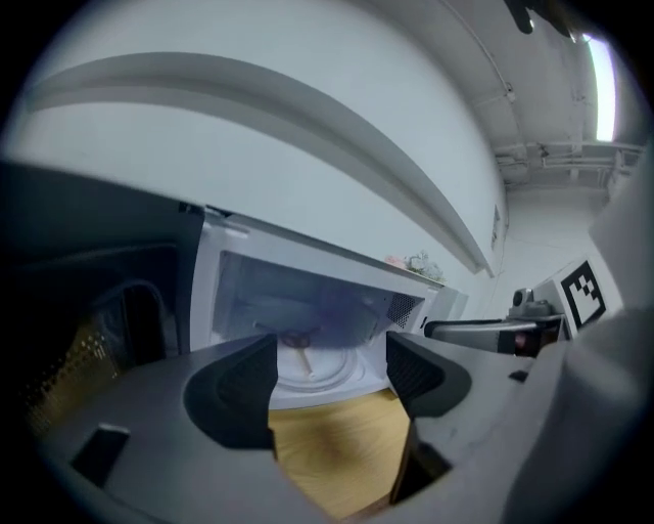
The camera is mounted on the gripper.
Is the spot at pixel (317,130) located more distant from the camera compared to the spot at pixel (448,242)?
no
what depth is the spot at pixel (193,253) at
I need it in cm. A rough figure will do. Number only.
8
Let me know the depth of the spot at pixel (323,380). I need it in cm. A rough figure will do. Number only.
21
What distance separates the spot at pixel (197,173) from the camera, in cm? A rough figure will do. Number only.
40
I'd like to know the distance between the spot at pixel (319,375) and the spot at pixel (193,253). I need it in cm. A rough figure will do. Number only.
25
distance from camera to the spot at pixel (220,211), in cm? A rough figure will do. Number only.
10
distance from camera to the spot at pixel (319,375), in cm? A rough figure will do. Number only.
22
Straight-line distance, the spot at pixel (448,242) to the spot at pixel (220,211), in cm? A rough figure will do. Number only.
142
